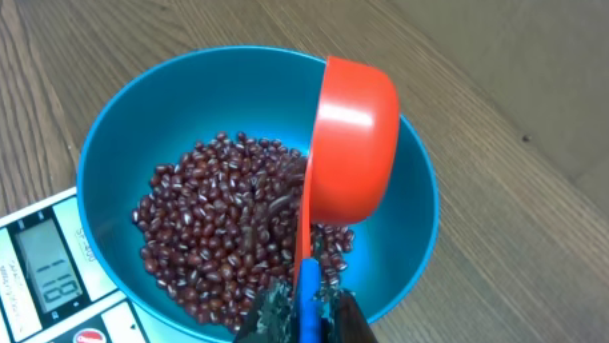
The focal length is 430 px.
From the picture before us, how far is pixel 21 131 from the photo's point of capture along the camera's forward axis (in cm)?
30.6

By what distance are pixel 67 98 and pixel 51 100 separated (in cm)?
1.1

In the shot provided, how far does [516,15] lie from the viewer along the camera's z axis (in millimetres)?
389

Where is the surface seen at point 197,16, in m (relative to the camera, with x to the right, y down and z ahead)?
(-0.103, -0.150, 0.416)

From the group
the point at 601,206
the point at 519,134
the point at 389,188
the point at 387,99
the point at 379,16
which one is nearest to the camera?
the point at 387,99

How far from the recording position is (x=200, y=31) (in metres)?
0.406

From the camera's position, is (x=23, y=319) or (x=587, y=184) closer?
(x=23, y=319)

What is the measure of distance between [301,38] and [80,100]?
8.33 inches

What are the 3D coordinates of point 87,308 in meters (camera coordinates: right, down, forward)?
(-0.114, 0.072, 0.234)

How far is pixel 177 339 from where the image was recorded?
0.231 metres

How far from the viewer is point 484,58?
1.424 feet

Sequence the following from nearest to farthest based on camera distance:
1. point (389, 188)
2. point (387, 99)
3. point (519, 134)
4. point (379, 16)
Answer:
point (387, 99)
point (389, 188)
point (519, 134)
point (379, 16)

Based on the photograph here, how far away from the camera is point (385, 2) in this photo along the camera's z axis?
0.508 m

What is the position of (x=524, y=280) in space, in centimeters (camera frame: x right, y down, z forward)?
(16.8, 8.3, 32.5)

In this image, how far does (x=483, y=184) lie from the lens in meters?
0.372

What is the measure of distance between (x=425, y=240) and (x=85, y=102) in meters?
0.272

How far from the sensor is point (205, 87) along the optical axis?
0.839 feet

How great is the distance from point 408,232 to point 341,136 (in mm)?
106

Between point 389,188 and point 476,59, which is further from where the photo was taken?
point 476,59

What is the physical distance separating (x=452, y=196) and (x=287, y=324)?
30.7 centimetres

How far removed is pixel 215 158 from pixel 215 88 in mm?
42

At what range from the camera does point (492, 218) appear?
13.91 inches

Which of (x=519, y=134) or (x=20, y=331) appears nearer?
(x=20, y=331)
